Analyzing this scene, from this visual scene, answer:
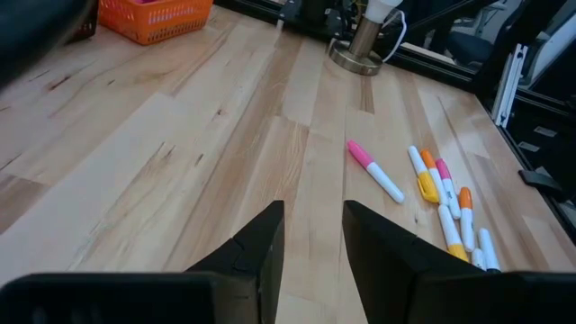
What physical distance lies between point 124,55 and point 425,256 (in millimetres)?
399

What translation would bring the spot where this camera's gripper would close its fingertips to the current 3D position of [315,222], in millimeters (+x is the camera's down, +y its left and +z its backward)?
(30, -12, -140)

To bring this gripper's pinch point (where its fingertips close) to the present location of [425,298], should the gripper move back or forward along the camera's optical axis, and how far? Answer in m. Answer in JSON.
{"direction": "back", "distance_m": 0.054}

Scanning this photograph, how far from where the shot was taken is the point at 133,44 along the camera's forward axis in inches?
14.71

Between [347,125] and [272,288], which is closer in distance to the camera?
[272,288]

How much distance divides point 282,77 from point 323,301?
31.0 centimetres

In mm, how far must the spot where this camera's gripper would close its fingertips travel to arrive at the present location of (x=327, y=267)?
128

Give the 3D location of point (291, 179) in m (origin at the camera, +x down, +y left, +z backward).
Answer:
(0.014, -0.001, -0.278)

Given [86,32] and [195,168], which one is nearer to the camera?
[195,168]

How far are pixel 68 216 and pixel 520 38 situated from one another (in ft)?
2.271

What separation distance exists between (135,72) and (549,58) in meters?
2.978

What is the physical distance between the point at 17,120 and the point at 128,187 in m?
0.118

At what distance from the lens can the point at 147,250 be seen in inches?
7.66

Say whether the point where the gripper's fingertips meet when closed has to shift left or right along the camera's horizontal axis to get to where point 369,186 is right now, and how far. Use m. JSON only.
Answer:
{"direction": "right", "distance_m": 0.072}

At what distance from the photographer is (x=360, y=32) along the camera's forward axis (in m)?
0.492

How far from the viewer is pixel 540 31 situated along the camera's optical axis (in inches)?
19.55

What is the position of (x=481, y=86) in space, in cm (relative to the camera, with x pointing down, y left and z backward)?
(-15.4, -37.8, -57.1)

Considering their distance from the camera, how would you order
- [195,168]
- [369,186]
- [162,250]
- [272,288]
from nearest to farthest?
[272,288], [162,250], [195,168], [369,186]

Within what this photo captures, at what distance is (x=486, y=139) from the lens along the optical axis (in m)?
0.454

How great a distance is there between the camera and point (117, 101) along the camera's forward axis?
29.1 cm

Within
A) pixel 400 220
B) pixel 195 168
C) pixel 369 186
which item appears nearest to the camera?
pixel 195 168

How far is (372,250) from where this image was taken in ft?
0.262

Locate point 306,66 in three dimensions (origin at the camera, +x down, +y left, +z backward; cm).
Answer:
(-15.8, -2.6, -46.7)

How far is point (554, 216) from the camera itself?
352mm

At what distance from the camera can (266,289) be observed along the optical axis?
0.067 metres

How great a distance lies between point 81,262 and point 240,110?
0.699 feet

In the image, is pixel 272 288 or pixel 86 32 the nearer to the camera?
pixel 272 288
